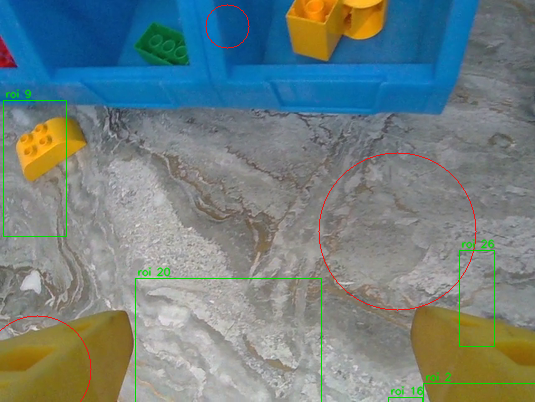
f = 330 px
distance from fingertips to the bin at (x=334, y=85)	160 mm
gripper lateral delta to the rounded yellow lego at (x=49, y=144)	195 mm left
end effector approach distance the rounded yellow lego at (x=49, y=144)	212 mm
